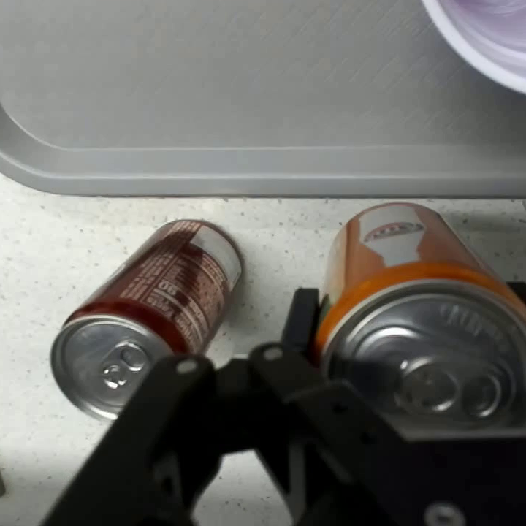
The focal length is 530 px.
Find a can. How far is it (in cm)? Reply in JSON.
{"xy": [149, 316], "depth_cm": 20.7}
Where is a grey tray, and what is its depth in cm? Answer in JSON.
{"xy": [123, 97], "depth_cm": 26.8}
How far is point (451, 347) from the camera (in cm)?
13.3
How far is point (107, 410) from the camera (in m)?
0.220
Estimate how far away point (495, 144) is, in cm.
25.6
